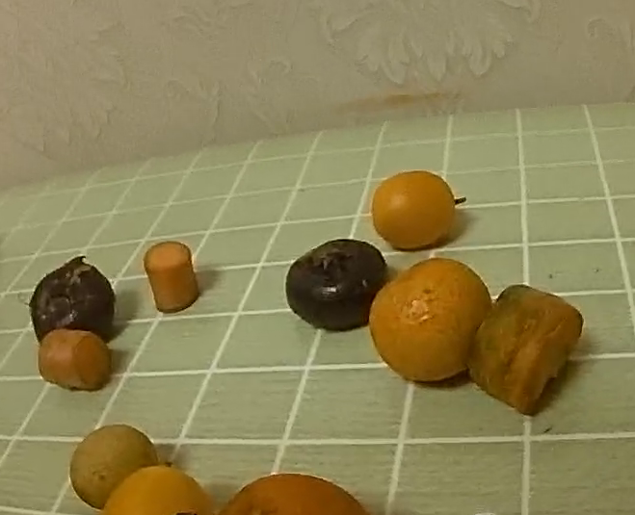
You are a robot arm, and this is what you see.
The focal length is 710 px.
- whats closer to the camera pixel (124, 334) or pixel (357, 10)
- Looks like pixel (124, 334).
- Estimate depth: pixel (584, 399).
- 20.2 cm from the camera.
- Checking: how far is pixel (574, 104) from my camera right now?
- It's 40.1 cm away.
- 60 cm — is pixel (191, 120) closer than that to the camera?
- Yes
- What depth does the camera see pixel (324, 319) at?
- Around 25.6 cm.
- Quick one: depth of pixel (598, 445)?
- The camera is 18.6 cm from pixel (598, 445).
